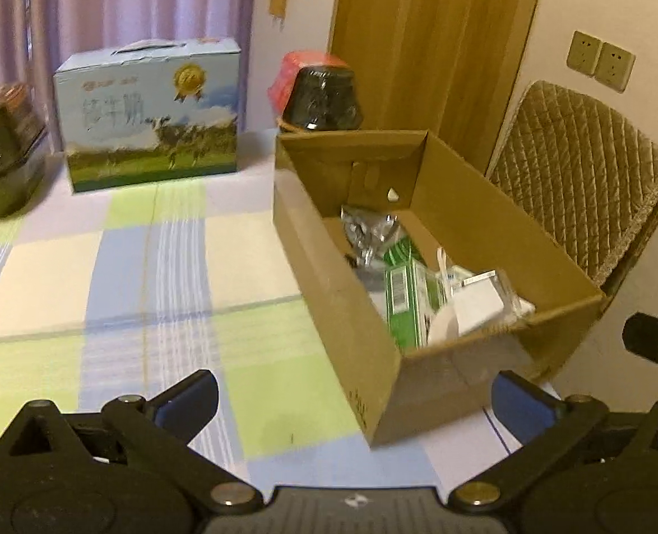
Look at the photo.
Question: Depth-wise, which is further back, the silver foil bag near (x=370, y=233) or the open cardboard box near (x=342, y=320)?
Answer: The silver foil bag

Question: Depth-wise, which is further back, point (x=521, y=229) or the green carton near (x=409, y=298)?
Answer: Point (x=521, y=229)

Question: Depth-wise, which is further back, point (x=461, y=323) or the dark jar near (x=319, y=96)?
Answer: The dark jar near (x=319, y=96)

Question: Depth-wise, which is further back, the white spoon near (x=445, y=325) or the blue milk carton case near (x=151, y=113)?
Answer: The blue milk carton case

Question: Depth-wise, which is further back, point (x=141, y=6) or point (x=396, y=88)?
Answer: Point (x=141, y=6)

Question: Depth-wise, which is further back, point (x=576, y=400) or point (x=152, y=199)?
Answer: Point (x=152, y=199)

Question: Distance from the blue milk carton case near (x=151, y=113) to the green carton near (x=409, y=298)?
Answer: 44.8 cm

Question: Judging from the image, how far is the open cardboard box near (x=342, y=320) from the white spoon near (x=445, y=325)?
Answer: 8.4 cm

